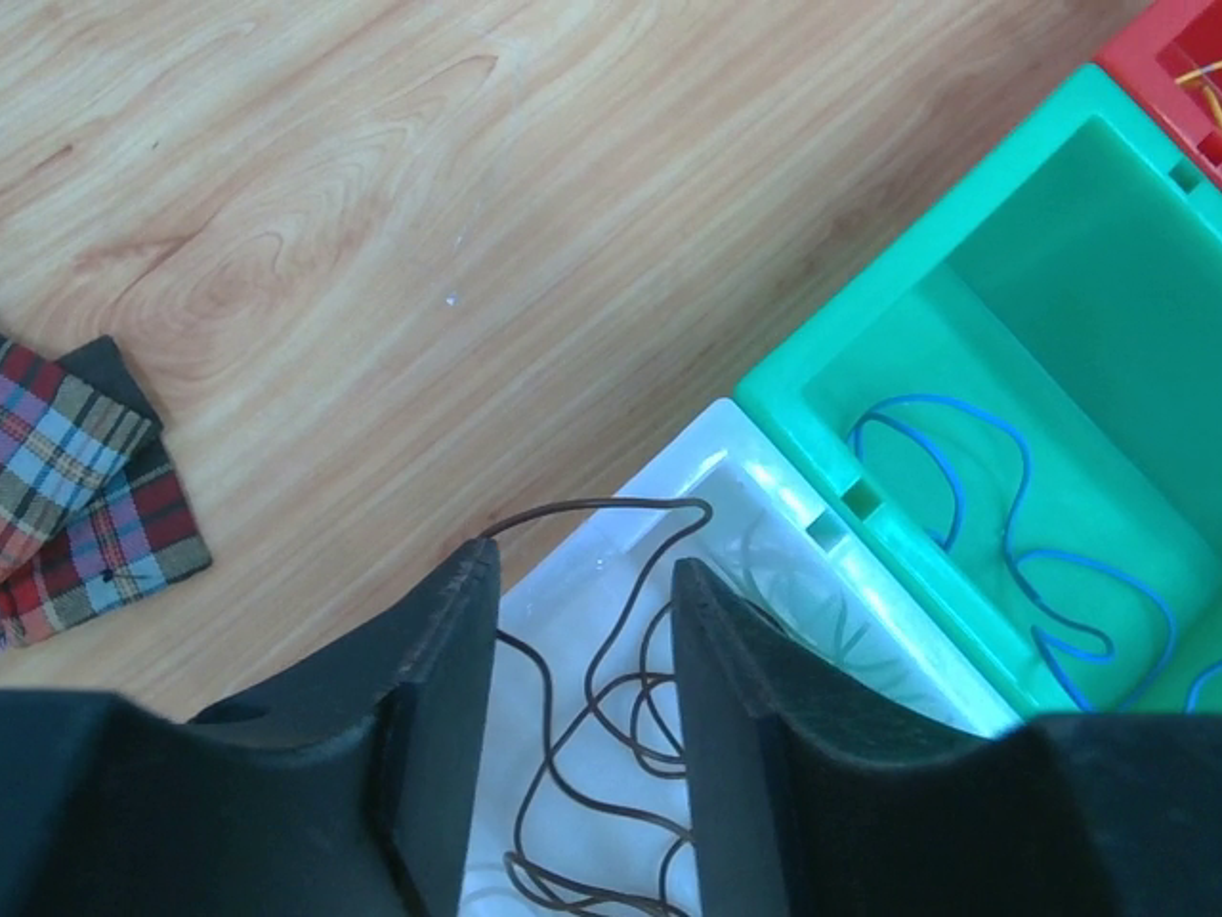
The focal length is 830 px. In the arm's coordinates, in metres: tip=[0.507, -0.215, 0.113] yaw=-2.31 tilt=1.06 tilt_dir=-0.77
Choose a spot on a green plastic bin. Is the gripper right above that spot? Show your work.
Green plastic bin: pixel (1081, 300)
Where the gripper would land: (579, 574)
Error right in the image: about 0.141 m
Error up in the image: about 0.081 m
Image right, in the arm's axes = (cos(yaw), sin(yaw)) = (cos(-2.31), sin(-2.31)) = (-0.674, -0.739)
Image up, in the arm's axes = (-sin(yaw), cos(yaw)) = (0.739, -0.674)
Move = error right * image right + error up * image up = 0.141 * (-0.674, -0.739) + 0.081 * (0.739, -0.674) = (-0.035, -0.159) m
Target = tip + move = (0.507, -0.215) + (-0.035, -0.159) = (0.472, -0.374) m
Length of the move = sqrt((-0.035)^2 + (-0.159)^2) = 0.163 m
Lined up (within 0.02 m)? 0.163 >= 0.02, so no
